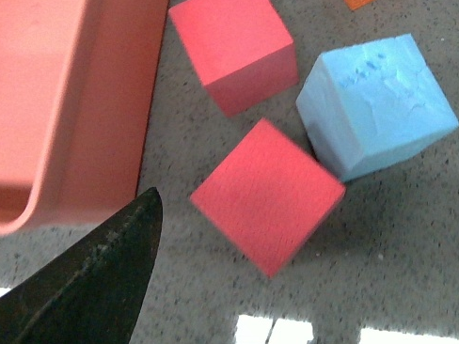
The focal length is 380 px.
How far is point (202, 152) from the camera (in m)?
0.263
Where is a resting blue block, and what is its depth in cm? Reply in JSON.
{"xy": [371, 103], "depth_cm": 19.0}
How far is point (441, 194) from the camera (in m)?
0.237
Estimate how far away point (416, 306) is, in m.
0.219
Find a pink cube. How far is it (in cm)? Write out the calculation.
Location: (238, 42)
Endpoints: (193, 65), (283, 23)
Size in the image = sqrt((283 - 193)^2 + (65 - 23)^2) = 99 px
Physical size ≈ 5.8 cm
Depth = focal length * physical size / size in the image = 380 * 5.8 / 99 = 22.3 cm
